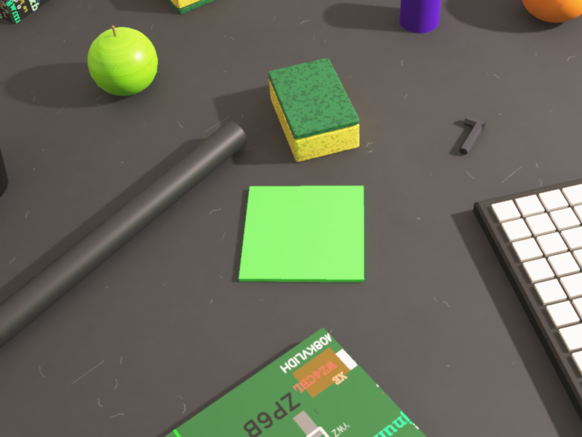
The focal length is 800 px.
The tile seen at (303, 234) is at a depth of 61 cm.
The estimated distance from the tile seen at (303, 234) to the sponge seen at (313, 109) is 11 cm.
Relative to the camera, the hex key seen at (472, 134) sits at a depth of 67 cm.
